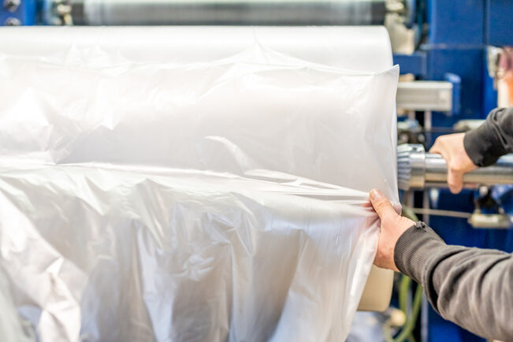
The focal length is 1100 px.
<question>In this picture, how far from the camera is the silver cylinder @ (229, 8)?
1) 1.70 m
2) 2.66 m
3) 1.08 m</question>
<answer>2)</answer>
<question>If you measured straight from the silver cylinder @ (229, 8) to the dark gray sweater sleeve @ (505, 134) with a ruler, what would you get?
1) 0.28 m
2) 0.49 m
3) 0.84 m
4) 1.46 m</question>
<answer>3)</answer>
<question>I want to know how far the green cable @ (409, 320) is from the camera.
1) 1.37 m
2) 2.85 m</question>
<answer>2)</answer>
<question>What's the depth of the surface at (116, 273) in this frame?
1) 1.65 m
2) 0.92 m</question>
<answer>1)</answer>
